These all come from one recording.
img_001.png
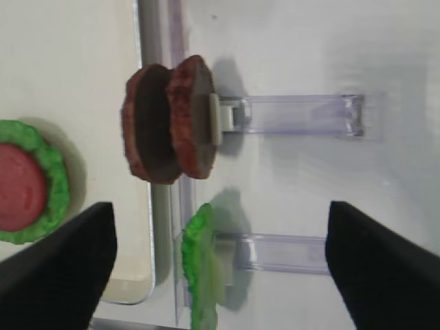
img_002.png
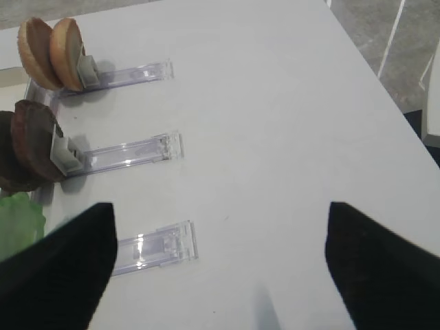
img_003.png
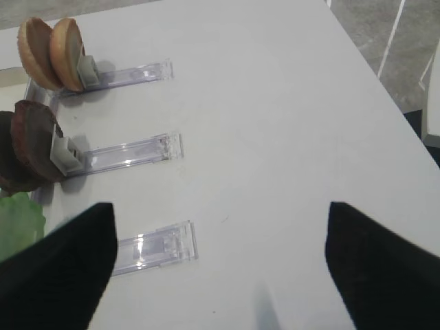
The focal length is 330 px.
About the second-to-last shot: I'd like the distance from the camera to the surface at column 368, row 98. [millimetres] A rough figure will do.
~431 mm
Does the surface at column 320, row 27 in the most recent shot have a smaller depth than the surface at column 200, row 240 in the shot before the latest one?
no
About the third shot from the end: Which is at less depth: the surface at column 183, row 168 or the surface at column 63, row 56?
the surface at column 183, row 168
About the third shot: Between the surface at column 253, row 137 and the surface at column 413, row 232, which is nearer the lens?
the surface at column 413, row 232
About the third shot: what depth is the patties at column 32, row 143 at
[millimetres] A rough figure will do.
~333 mm
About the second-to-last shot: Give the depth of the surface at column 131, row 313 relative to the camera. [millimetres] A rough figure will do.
~300 mm
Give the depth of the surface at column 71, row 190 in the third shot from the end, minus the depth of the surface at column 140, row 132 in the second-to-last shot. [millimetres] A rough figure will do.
-99 mm
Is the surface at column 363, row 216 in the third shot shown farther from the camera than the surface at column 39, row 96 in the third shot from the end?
no
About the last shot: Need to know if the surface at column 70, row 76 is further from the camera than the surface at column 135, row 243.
yes
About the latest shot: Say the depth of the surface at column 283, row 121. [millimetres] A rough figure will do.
~420 mm
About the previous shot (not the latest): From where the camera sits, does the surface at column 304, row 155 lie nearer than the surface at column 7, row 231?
no
